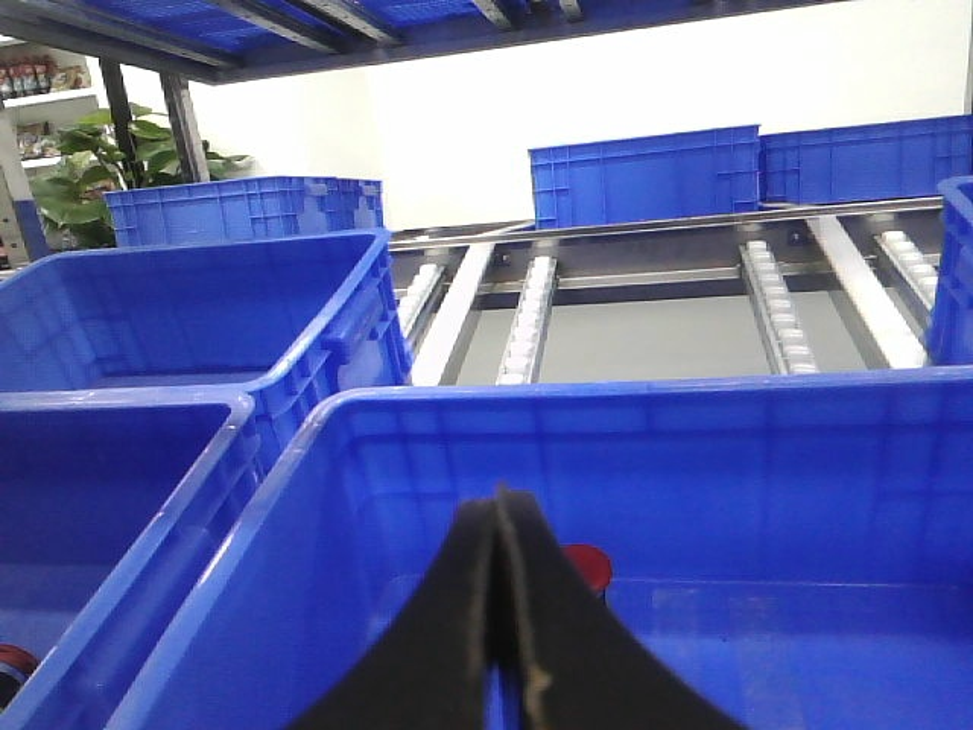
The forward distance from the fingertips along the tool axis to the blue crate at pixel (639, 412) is 307 millimetres.
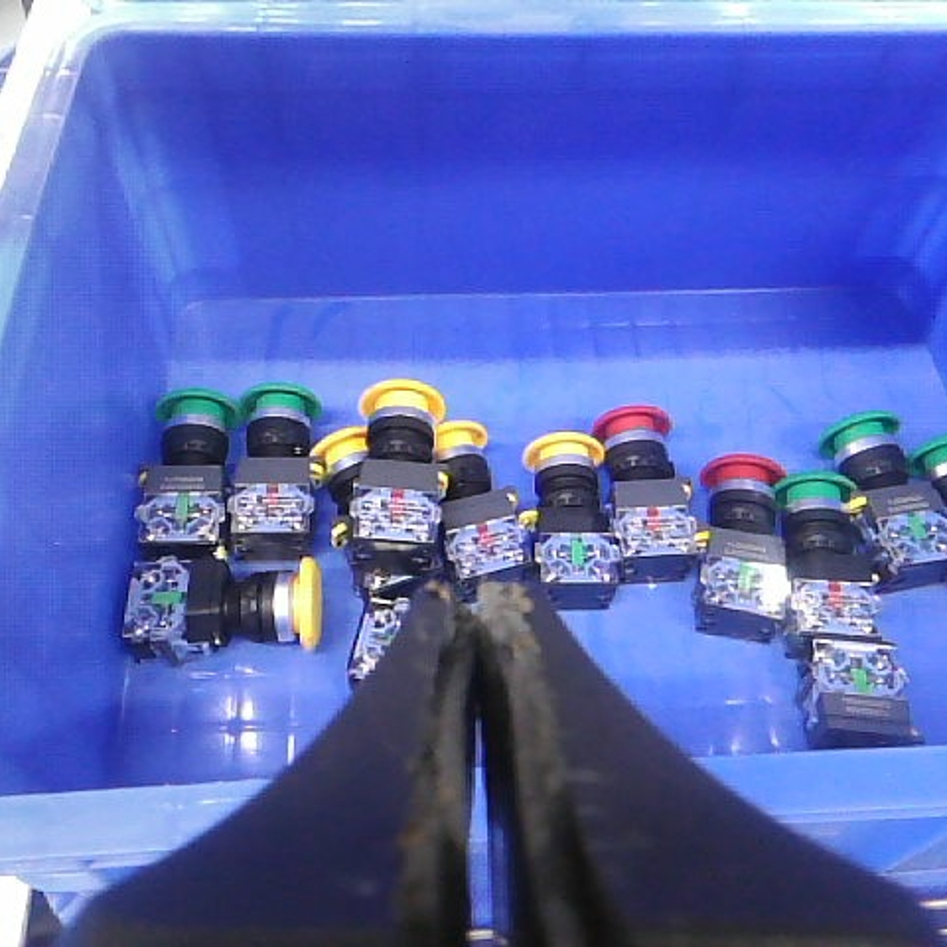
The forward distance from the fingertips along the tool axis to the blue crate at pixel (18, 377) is 196 millimetres.
